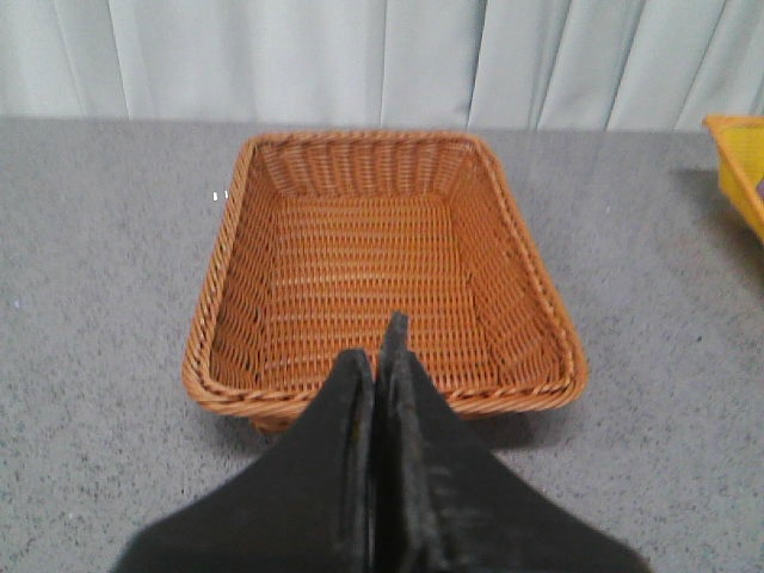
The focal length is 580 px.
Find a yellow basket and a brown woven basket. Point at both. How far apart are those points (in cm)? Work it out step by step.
Yellow basket: at (738, 134), depth ≈ 61.5 cm
Brown woven basket: at (351, 227), depth ≈ 55.7 cm
Offset in the image plane ≈ 41.2 cm
Depth offset = 61.5 - 55.7 = 5.8 cm
Total distance = √(offset in the image plane² + depth offset²) = √(41.2² + 5.8²) = 41.6 cm
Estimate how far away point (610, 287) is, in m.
0.52
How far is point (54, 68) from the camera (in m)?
0.70
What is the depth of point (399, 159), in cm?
59.2
